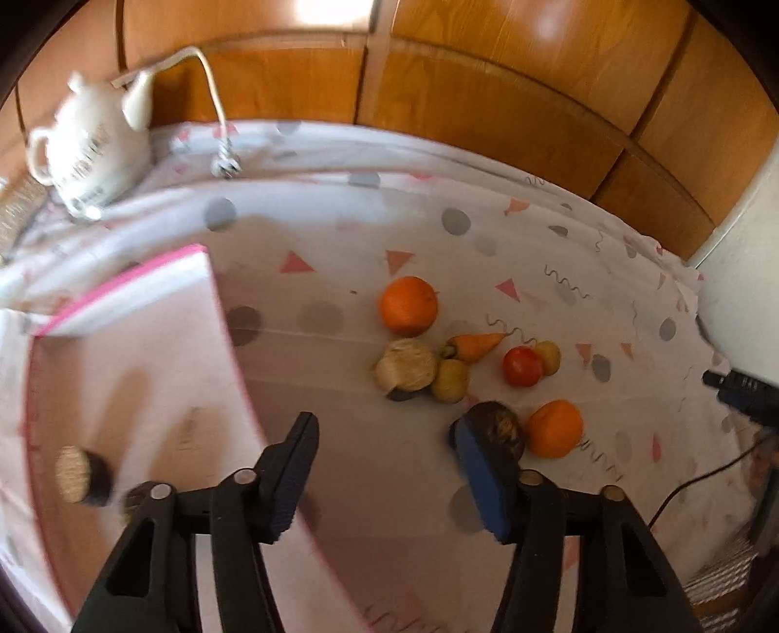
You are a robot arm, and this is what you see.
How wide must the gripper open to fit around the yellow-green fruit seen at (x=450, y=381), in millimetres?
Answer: About 22 millimetres.
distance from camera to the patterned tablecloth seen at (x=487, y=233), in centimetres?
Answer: The patterned tablecloth seen at (x=487, y=233) sits about 28.1 centimetres away.
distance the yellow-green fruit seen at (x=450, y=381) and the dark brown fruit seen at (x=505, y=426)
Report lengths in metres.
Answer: About 0.043 metres, straight-line.
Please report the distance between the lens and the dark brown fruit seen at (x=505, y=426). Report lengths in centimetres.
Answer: 15.8 centimetres from the camera.
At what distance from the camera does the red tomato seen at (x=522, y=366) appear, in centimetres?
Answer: I'd estimate 19.2 centimetres.
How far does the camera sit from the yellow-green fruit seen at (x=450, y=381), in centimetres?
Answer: I'd say 17.3 centimetres.
